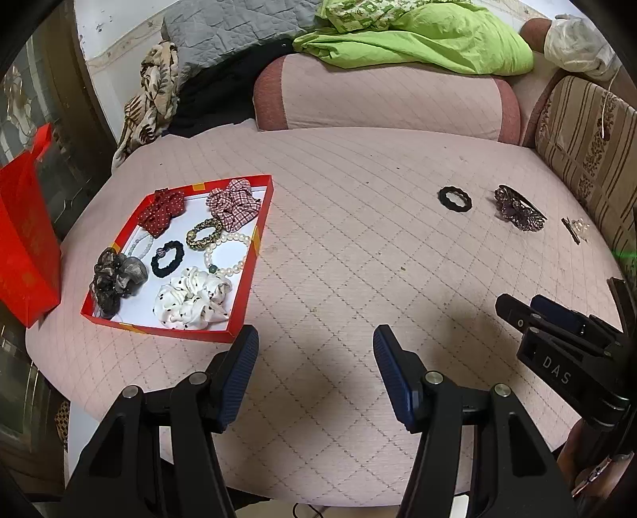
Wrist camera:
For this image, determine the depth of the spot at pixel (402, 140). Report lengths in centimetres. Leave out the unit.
47.1
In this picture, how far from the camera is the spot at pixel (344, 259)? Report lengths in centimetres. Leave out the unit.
28.2
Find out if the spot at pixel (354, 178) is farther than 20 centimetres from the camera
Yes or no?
yes
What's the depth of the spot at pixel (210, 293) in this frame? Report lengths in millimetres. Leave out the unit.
204
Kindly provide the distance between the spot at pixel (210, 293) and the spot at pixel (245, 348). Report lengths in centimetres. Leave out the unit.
12.1
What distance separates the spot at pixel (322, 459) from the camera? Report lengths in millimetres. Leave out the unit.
156
